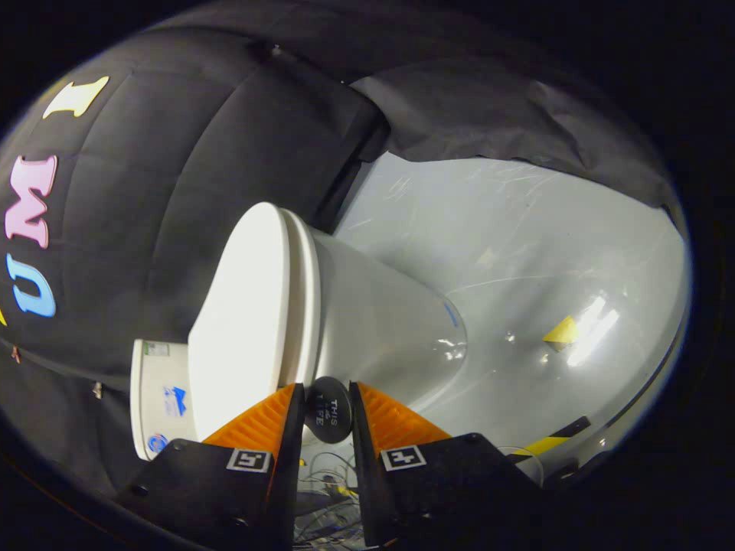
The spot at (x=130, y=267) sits 22 inches from the camera.
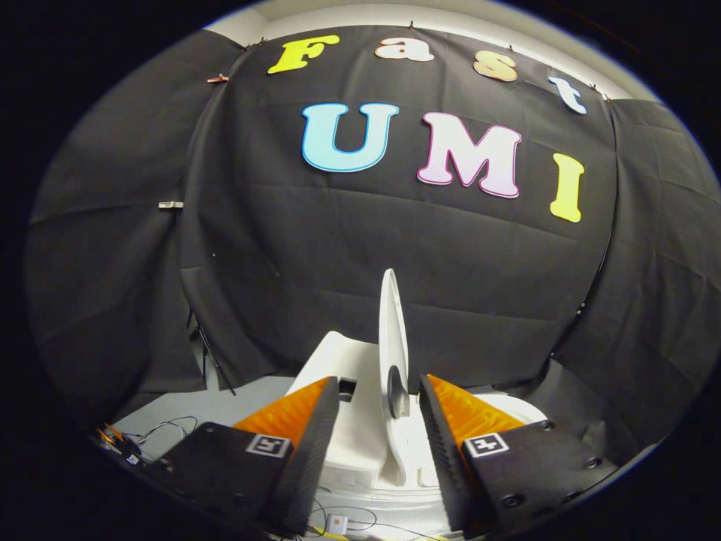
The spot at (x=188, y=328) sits 40 inches from the camera.
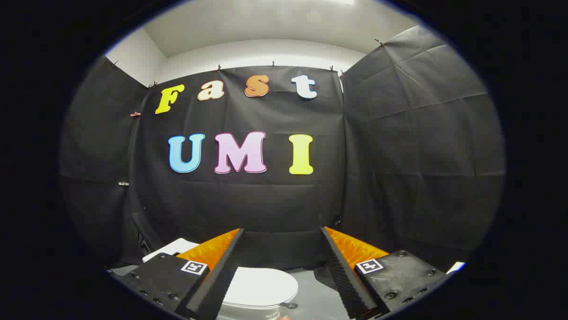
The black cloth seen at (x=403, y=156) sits 25 inches from the camera.
